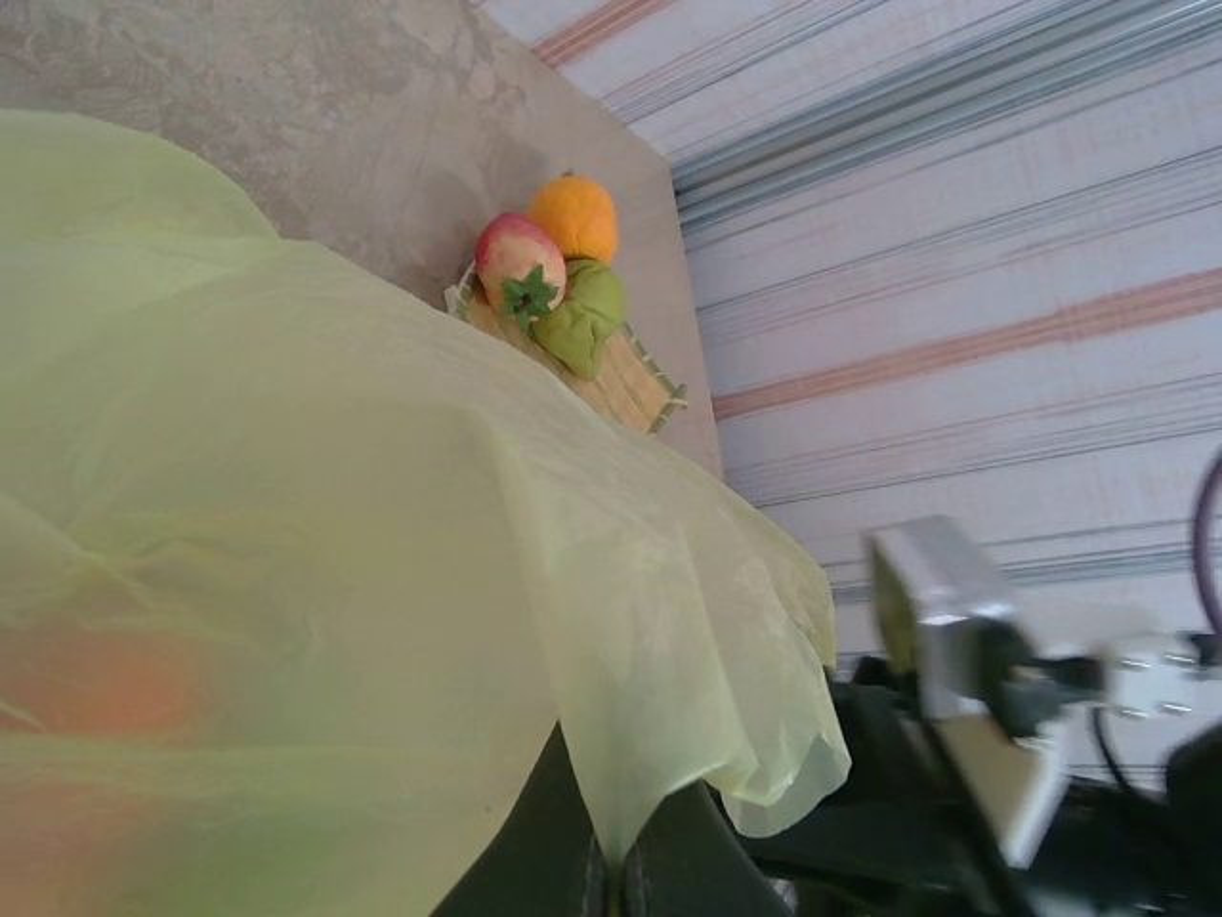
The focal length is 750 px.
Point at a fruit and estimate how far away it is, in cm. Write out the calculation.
Position in the image: (575, 209)
Edge pixels: (551, 183), (613, 255)
Apparent span = sqrt((613 - 551)^2 + (255 - 183)^2) = 95 px
Physical span: about 6.3 cm
Distance = focal length * physical span / apparent span = 750 * 6.3 / 95 = 49.7 cm
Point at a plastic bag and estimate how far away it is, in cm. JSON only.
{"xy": [325, 549], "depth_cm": 25.8}
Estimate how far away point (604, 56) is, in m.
0.627
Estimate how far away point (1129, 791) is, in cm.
21.5
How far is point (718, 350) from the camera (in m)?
0.855
